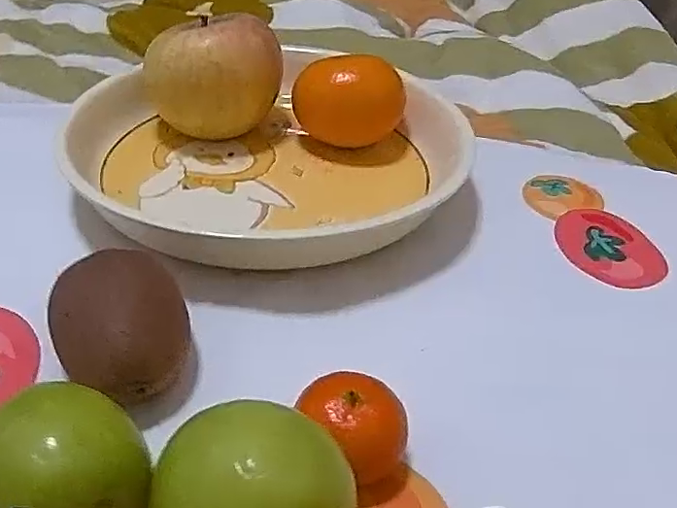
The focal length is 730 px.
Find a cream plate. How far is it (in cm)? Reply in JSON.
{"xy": [261, 245], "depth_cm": 26.8}
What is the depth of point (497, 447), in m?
0.237
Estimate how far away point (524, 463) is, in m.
0.232
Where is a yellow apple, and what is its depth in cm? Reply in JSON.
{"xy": [213, 75], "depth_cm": 33.4}
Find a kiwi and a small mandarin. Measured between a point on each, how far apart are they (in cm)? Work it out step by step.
Kiwi: at (120, 327), depth ≈ 23.6 cm
Small mandarin: at (354, 424), depth ≈ 21.0 cm
Offset across the image ≈ 7.8 cm
Depth offset = 23.6 - 21.0 = 2.6 cm
Total distance = sqrt(offset across the image^2 + depth offset^2) = sqrt(7.8^2 + 2.6^2) = 8.2 cm
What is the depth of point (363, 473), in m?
0.213
